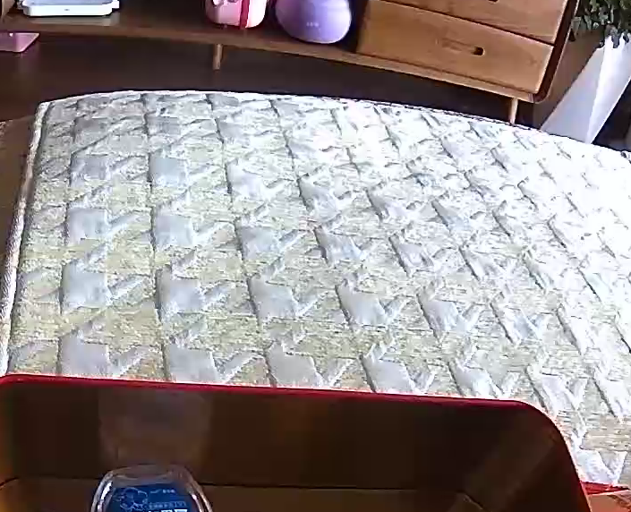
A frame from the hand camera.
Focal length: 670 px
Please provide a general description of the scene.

The photo shows a room with a large pale rug bearing a houndstooth-like pattern on the floor. Behind it stands a low wooden cabinet with drawers and several items on its shelf, beside a plant in a white pot. In the foreground is a red-rimmed container with a clear plastic package bearing a blue label inside.

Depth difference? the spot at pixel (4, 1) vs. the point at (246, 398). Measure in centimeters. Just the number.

120.7

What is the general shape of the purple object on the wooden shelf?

Rounded

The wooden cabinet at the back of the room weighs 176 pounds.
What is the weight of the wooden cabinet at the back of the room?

176 pounds

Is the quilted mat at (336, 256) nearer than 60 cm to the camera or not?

yep

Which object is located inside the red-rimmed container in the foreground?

A clear plastic package with a blue label

